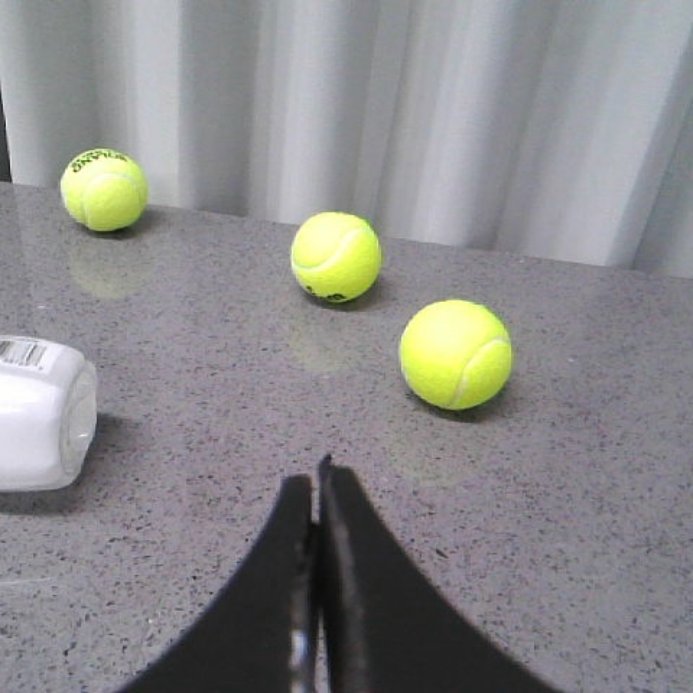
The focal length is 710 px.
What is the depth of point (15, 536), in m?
0.328
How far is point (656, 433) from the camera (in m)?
0.439
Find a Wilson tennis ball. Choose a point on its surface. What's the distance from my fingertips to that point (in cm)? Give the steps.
Where the fingertips would meet: at (325, 525), depth ≈ 11.7 cm
Wilson tennis ball: at (335, 253), depth ≈ 50.3 cm
Ahead = object depth - fingertip depth = 50.3 - 11.7 = 38.6 cm
Right of the fingertips ≈ 1.7 cm
Down from the fingertips ≈ -8.6 cm
Straight-line distance = sqrt(ahead^2 + right^2 + down^2) = sqrt(38.6^2 + 1.7^2 + (-8.6)^2) = 39.6 cm
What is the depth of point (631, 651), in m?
0.308
